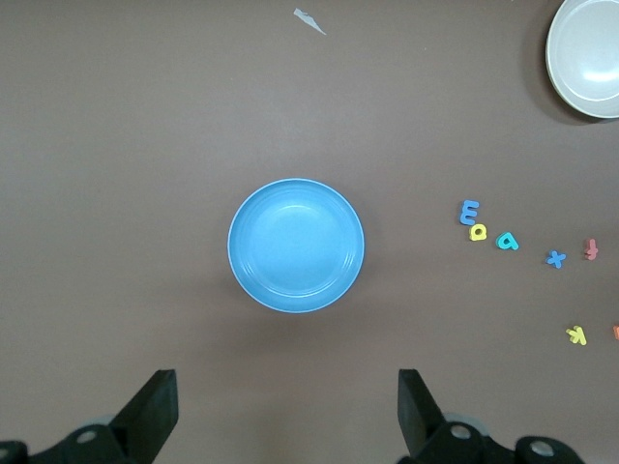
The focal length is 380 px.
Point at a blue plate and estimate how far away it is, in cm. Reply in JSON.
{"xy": [295, 237], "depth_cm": 55.9}
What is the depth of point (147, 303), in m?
0.567
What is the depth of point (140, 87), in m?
0.528
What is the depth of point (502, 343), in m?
0.603
